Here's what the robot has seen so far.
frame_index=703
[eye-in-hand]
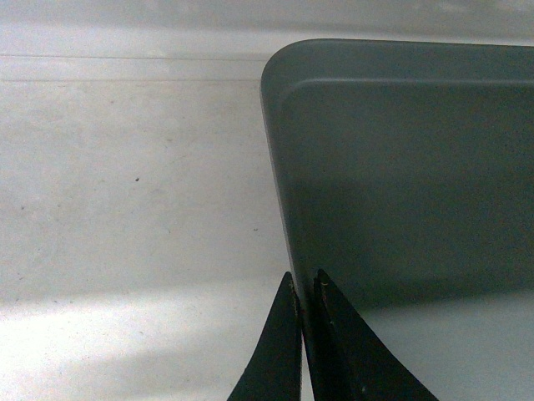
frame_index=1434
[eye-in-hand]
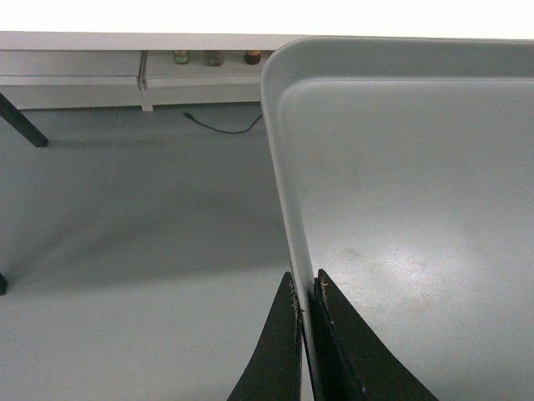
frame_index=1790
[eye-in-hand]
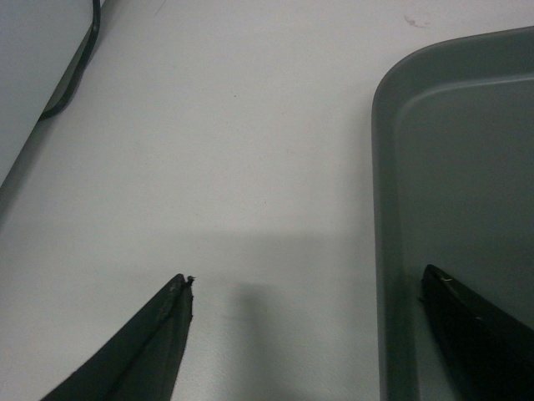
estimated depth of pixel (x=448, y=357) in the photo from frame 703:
10 cm
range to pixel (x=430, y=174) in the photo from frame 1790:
12 cm
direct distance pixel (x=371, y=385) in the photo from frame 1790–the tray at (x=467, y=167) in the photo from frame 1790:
8 cm
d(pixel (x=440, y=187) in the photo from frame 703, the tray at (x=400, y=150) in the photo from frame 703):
2 cm
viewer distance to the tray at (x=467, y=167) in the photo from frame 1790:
12 cm
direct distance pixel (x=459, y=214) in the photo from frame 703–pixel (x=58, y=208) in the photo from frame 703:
23 cm
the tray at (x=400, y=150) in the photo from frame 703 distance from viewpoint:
14 cm
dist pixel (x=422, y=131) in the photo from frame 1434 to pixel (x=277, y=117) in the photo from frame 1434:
6 cm
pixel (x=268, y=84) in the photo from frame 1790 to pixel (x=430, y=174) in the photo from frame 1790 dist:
9 cm
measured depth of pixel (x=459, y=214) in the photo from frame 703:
12 cm
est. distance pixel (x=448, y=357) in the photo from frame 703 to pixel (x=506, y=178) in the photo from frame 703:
8 cm
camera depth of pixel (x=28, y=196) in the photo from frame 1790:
18 cm
